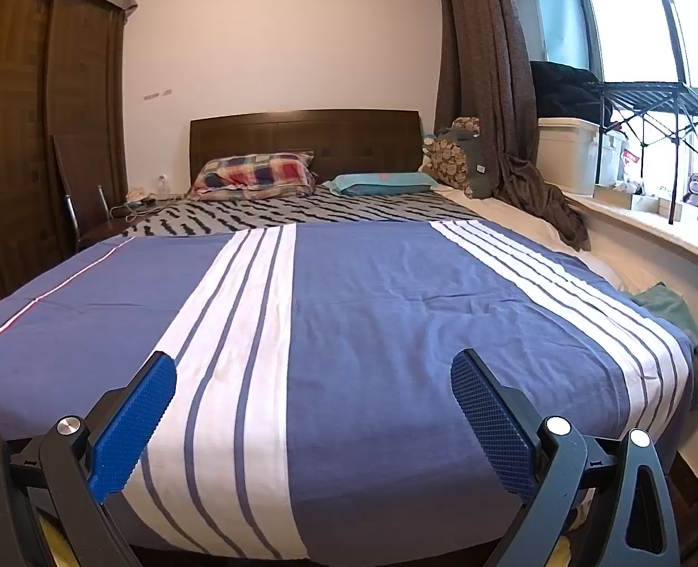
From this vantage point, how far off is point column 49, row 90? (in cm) about 102.9 centimeters
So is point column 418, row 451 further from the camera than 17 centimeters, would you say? yep
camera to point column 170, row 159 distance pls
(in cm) about 196.8 centimeters
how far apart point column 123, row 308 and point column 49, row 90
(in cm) about 159.3 centimeters
